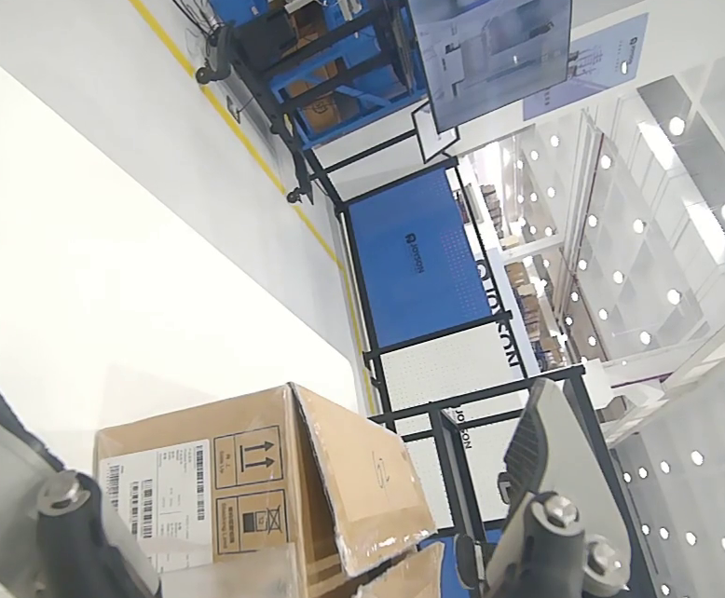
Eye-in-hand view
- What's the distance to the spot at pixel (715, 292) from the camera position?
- approximately 4.52 meters
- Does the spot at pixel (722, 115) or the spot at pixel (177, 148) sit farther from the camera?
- the spot at pixel (722, 115)
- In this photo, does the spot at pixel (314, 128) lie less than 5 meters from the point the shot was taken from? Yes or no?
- yes
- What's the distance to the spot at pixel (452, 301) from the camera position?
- approximately 3.59 meters
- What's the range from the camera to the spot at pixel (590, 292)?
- approximately 5.80 meters
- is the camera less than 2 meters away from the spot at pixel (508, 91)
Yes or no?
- no
